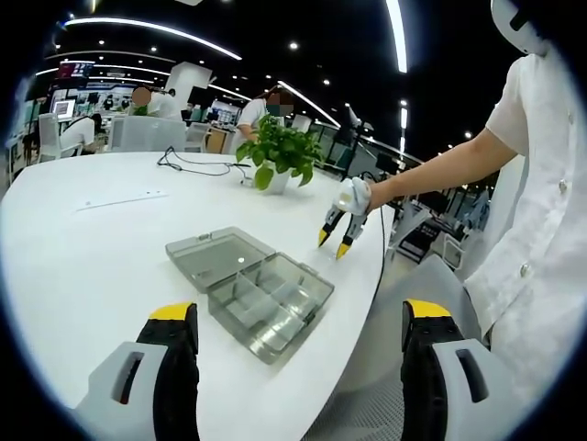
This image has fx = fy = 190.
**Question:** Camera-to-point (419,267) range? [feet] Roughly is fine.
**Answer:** 1

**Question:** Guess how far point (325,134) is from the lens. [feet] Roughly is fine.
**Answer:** 16

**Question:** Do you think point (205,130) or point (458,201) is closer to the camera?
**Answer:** point (205,130)

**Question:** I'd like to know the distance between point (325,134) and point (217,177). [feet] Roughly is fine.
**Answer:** 16

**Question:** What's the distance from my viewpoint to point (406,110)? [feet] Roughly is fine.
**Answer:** 11

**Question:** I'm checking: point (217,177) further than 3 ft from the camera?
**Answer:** no

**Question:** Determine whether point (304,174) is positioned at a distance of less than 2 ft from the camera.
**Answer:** no

